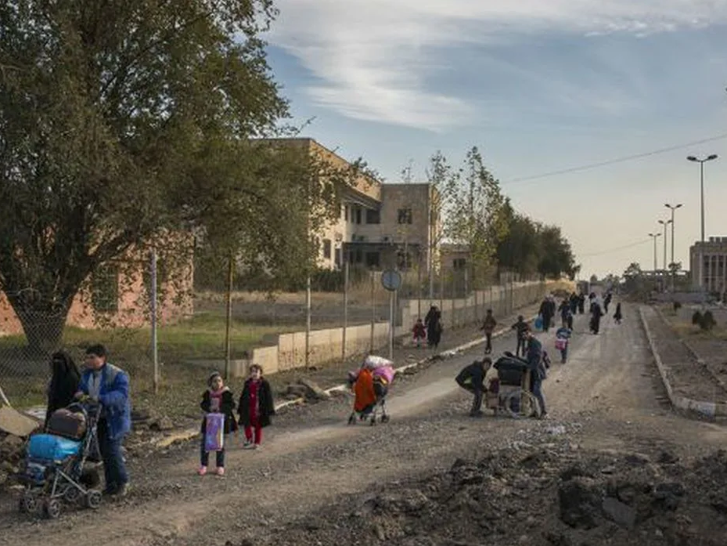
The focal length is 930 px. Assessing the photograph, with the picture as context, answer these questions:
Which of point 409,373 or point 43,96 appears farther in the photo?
point 409,373

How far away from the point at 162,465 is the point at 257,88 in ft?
33.9

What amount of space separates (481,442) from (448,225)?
38448 mm

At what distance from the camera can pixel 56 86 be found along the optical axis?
15.2m

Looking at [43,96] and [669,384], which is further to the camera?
[669,384]

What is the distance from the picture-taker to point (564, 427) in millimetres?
14202

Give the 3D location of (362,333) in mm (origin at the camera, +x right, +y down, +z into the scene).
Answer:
(-24, 1781, 27487)

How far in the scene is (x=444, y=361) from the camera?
88.7 ft

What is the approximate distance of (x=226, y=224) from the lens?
768 inches

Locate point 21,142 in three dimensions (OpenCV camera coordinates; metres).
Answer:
(-5.58, -2.12, 15.08)

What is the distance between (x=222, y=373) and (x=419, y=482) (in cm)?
982

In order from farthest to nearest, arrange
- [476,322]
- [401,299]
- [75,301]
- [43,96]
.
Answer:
[476,322]
[401,299]
[75,301]
[43,96]

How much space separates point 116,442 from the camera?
353 inches

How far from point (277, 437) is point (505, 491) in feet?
17.0

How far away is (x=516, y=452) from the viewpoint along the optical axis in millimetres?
10695

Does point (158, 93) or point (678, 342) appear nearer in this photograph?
point (158, 93)

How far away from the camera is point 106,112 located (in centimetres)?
1751

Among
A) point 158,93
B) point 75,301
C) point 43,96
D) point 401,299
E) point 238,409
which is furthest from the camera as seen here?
point 401,299

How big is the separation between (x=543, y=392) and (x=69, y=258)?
1001 cm

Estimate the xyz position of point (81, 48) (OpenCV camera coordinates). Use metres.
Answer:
(-5.03, -4.01, 16.51)

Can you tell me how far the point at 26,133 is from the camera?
49.5ft

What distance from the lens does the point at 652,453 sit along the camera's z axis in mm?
11806

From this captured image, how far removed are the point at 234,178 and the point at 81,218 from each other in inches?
122
